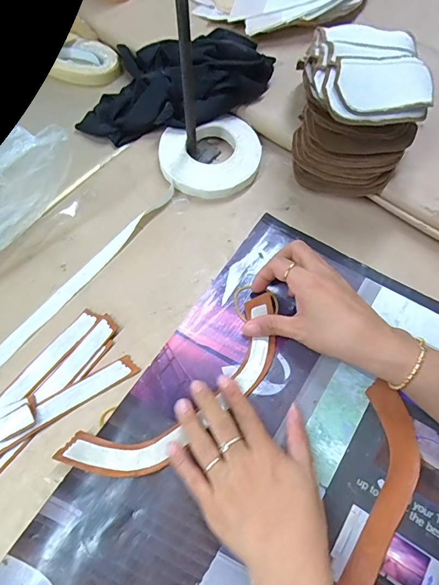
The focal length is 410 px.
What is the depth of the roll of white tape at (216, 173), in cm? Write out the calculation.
Edge pixels: (158, 157), (261, 157)
Actual span ~ 12.1 cm
Span in pixels = 261 - 158 = 103 px
Distance from the camera = focal length * actual span / span in pixels = 410 * 12.1 / 103 = 48.2 cm
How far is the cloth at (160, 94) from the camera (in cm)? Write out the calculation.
Edge pixels: (74, 126), (272, 73)
Actual span ~ 25.3 cm
Span in pixels = sqrt((272 - 74)**2 + (126 - 73)**2) = 205 px
Distance from the camera = focal length * actual span / span in pixels = 410 * 25.3 / 205 = 50.6 cm
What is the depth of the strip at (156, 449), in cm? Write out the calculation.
Edge pixels: (59, 462), (274, 295)
Actual span ~ 24.4 cm
Span in pixels = sqrt((274 - 59)**2 + (462 - 295)**2) = 272 px
Distance from the camera = focal length * actual span / span in pixels = 410 * 24.4 / 272 = 36.8 cm
